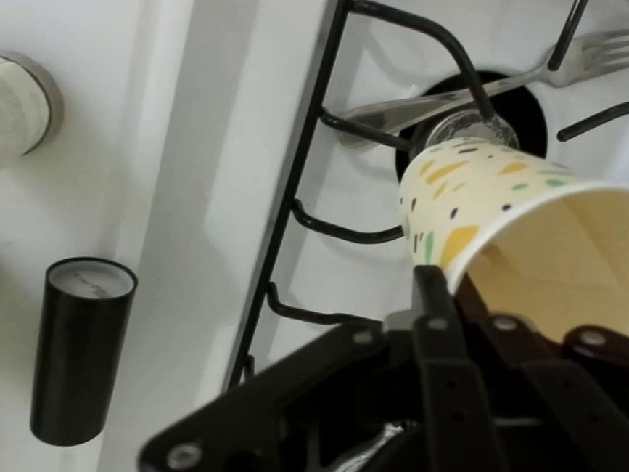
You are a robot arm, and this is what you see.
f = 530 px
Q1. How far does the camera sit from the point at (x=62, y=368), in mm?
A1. 266

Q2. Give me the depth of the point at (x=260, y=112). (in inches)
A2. 11.8

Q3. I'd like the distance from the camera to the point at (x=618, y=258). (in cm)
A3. 19.4

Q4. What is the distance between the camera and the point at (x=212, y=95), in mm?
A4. 292

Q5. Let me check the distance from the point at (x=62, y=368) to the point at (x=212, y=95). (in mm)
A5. 159

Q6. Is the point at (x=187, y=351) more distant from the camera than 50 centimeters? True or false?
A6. False.

